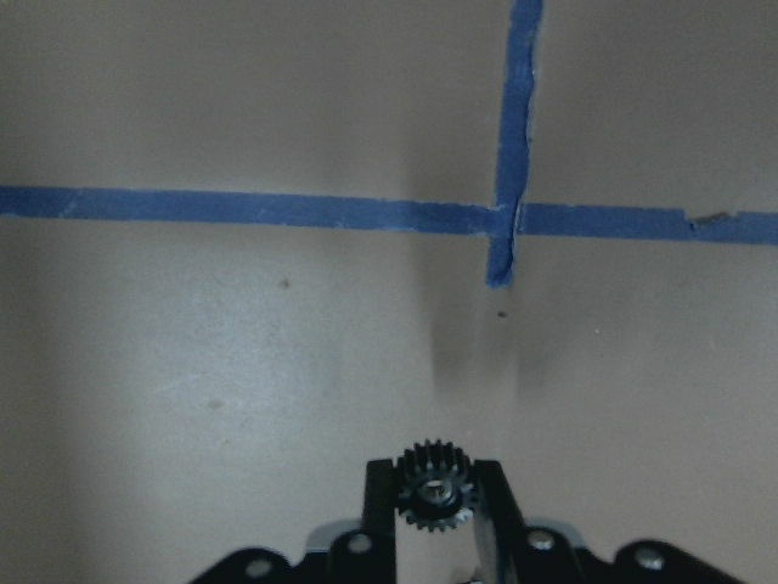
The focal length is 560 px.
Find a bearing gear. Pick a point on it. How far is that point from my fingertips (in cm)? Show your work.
Where the fingertips would meet: at (434, 499), depth ≈ 16.0 cm
Bearing gear: at (439, 498), depth ≈ 14.6 cm
Ahead = object depth - fingertip depth = 14.6 - 16.0 = -1.4 cm
Right of the fingertips ≈ 0.0 cm
Down from the fingertips ≈ -0.6 cm
Distance = √(ahead² + right² + down²) = √((-1.4)² + 0.0² + (-0.6)²) = 1.5 cm
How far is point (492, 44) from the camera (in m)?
0.17
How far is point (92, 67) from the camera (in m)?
0.17
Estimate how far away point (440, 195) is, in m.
0.18
